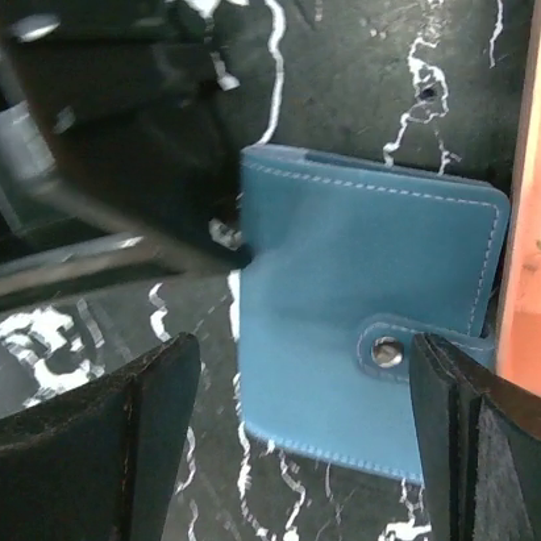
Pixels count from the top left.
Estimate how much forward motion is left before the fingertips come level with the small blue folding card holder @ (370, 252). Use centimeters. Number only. 1.7
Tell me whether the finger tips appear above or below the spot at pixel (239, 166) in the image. below
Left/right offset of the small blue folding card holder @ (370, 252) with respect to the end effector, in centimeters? right 1.9
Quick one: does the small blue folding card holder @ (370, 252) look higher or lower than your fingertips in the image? higher
